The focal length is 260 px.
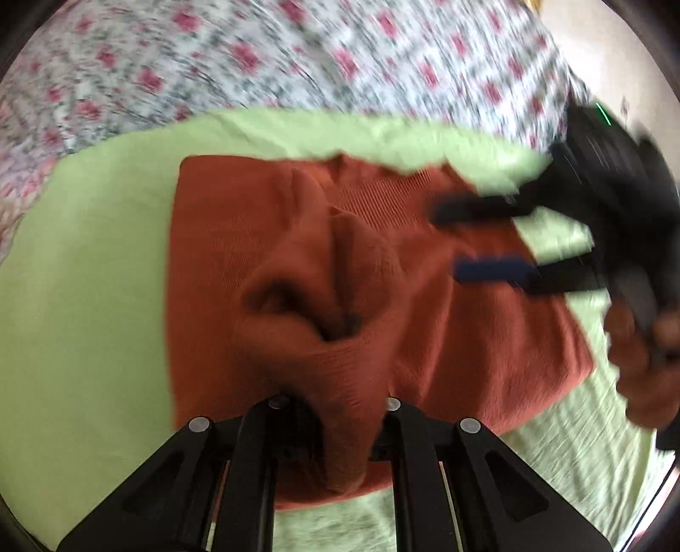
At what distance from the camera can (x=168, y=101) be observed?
258mm

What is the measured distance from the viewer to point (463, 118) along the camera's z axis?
0.35 m

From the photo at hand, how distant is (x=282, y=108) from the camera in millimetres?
311

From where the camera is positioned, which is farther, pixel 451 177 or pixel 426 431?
pixel 451 177

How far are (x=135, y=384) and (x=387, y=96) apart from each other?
0.46m

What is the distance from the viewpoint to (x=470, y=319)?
0.596 ft

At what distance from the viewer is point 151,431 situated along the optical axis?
11.9 centimetres

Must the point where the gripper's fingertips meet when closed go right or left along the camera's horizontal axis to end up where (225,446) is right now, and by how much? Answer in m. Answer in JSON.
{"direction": "left", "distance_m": 0.033}

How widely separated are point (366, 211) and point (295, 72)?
0.796 feet

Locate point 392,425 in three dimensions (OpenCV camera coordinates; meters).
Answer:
(0.018, 0.043, 0.072)

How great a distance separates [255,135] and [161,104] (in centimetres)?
18.0

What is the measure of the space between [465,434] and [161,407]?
0.17 m

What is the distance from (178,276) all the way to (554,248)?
41.6cm

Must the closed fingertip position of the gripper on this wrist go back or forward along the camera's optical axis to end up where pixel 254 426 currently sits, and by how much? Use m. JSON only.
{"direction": "back", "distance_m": 0.063}

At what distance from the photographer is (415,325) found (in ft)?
0.60

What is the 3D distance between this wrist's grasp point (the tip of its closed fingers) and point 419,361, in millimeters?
67

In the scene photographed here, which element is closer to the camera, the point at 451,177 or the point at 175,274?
the point at 175,274

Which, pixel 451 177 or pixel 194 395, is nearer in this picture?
pixel 194 395

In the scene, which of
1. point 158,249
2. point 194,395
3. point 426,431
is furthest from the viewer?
point 158,249

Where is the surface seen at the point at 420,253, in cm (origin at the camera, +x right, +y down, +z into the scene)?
(7.8, -3.0, 22.8)

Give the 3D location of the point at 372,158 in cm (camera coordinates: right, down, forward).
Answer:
(4.7, -16.4, 30.4)

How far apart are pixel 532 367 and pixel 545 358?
18 mm

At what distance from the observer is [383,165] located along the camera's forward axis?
0.28 meters

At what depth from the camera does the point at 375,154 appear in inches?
12.14

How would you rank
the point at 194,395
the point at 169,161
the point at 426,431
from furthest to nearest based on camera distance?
1. the point at 169,161
2. the point at 194,395
3. the point at 426,431

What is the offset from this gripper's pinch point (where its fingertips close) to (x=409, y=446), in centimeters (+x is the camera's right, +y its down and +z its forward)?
(1.9, 0.7, -7.3)

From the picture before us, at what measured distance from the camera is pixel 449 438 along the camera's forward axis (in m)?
0.07
